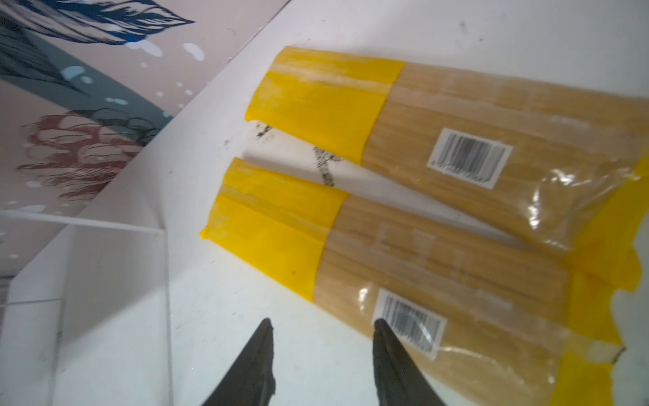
Input: Wider than 4.2 centimeters? I mean the barcode at pixel (470, 157). Return a boolean.
Output: False
Input: Tell me how far into the scene the barcode at pixel (470, 157) sits, measured from the camera.
Output: Depth: 14 centimeters.
